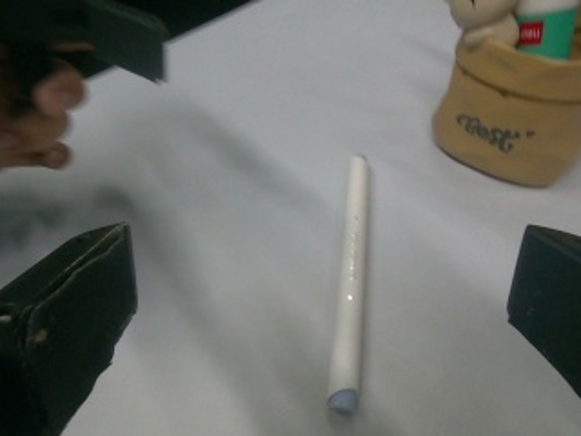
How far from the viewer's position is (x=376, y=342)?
0.589 feet

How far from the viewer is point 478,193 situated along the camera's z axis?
8.81 inches

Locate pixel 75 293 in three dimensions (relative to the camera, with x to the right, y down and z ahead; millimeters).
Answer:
(-36, 13, 66)

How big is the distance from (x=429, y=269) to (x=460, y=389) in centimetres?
5.7

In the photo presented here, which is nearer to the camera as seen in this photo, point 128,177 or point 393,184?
point 393,184

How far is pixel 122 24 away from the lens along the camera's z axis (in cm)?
15.8

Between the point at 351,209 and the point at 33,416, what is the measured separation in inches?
7.08

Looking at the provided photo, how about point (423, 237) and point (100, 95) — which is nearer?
point (423, 237)

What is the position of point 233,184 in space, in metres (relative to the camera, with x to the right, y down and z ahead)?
(-0.038, -0.022, 0.259)

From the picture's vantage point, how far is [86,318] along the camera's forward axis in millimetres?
69

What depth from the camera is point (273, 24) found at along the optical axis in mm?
398

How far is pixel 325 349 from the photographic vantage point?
0.181 meters

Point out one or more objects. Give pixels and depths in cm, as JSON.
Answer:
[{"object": "white pen", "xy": [351, 277], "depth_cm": 19.2}, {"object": "tan pouch-shaped holder", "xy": [543, 100], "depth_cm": 18.0}]

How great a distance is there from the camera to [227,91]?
0.332m

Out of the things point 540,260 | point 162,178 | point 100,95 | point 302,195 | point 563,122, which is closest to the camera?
point 540,260

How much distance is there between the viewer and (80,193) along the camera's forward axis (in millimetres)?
279

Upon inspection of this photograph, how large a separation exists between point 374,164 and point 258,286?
0.353ft

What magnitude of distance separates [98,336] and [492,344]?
161 mm
